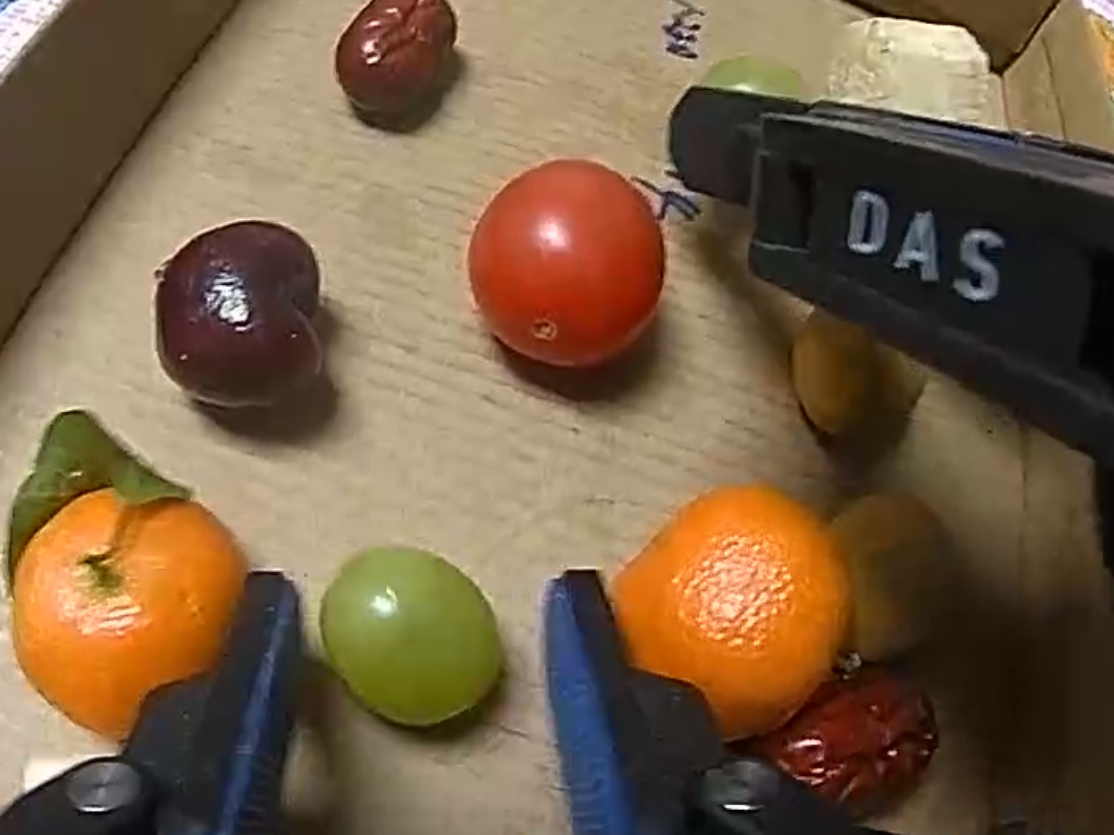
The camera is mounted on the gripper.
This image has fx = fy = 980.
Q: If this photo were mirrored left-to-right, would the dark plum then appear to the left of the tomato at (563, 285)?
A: No
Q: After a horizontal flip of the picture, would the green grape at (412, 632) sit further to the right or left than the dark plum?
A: Left
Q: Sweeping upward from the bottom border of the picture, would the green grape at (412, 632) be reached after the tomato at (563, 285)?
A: No
